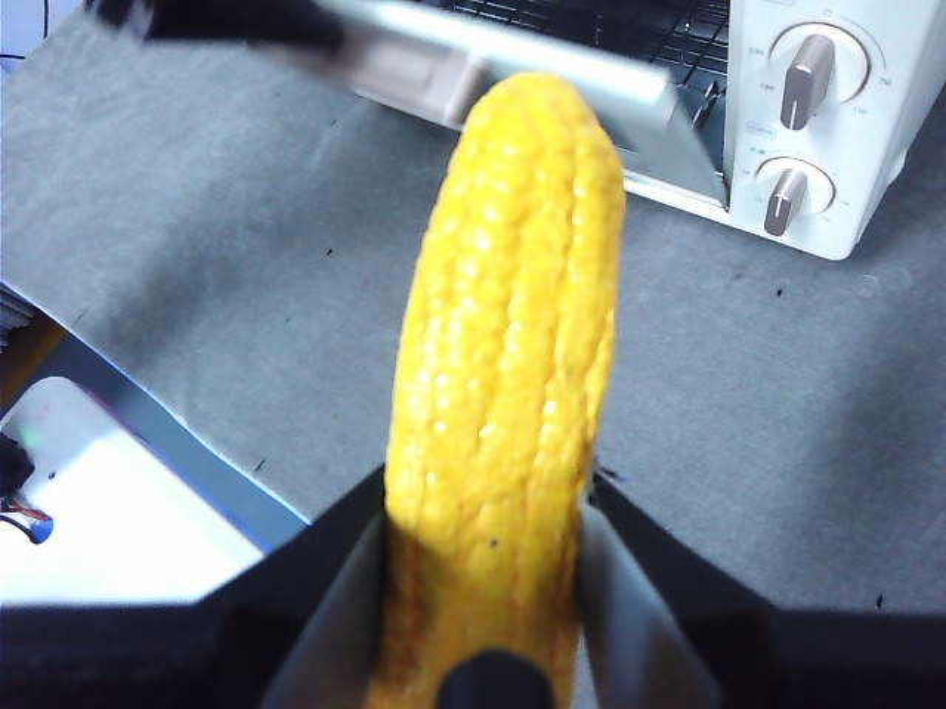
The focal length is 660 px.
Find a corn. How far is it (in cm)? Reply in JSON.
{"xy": [510, 297], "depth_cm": 10.2}
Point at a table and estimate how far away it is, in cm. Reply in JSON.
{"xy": [220, 222], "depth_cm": 52.7}
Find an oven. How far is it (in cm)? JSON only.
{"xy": [843, 146], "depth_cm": 28.0}
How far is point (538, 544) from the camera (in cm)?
10.4
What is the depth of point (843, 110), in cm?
26.3
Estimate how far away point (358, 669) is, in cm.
10.3
